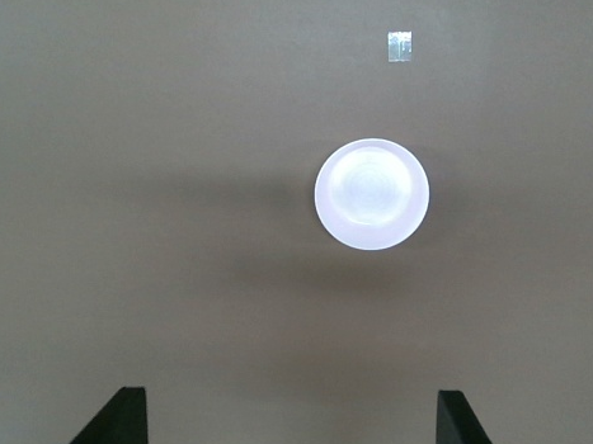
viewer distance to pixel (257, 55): 525 mm
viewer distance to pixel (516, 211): 544 mm
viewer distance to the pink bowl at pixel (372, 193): 550 mm
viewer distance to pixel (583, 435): 611 mm
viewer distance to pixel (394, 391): 616 mm
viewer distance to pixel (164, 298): 609 mm
